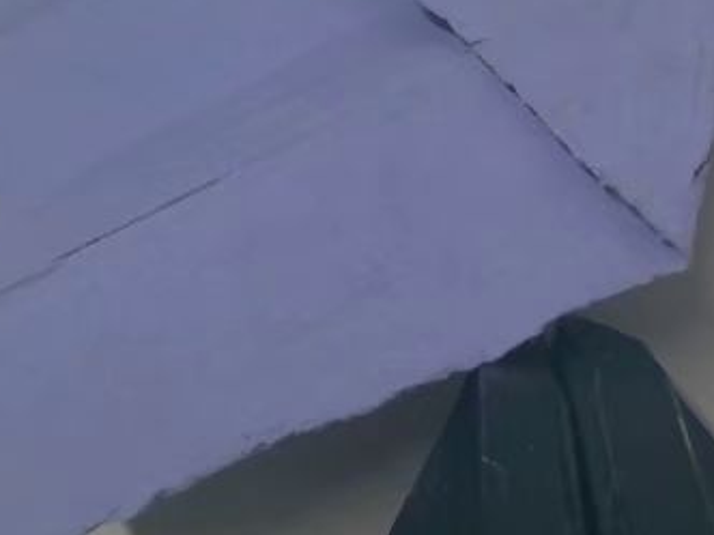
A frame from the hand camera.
[request] Of the two, the surface at (x=362, y=13) and the surface at (x=183, y=381), which one is farther back?
[A] the surface at (x=183, y=381) [B] the surface at (x=362, y=13)
[reply] [B]
[request] If I'm looking through this camera, how far away is the surface at (x=145, y=200)?
[A] 88 millimetres [B] 126 millimetres
[reply] [B]
[request] Compare the depth of the surface at (x=413, y=183) and the surface at (x=196, y=71). Which is farther?
[A] the surface at (x=413, y=183) [B] the surface at (x=196, y=71)
[reply] [B]
[request] How far does the camera sit from the surface at (x=330, y=258)?
[A] 101 millimetres [B] 157 millimetres
[reply] [A]
[request] From the viewpoint of this shot, is the surface at (x=173, y=402) under 63 millimetres away?
[A] Yes [B] No
[reply] [B]
[request] What's the distance between the surface at (x=330, y=258) and the surface at (x=145, y=200)?
[A] 61 millimetres [B] 37 millimetres
[reply] [B]
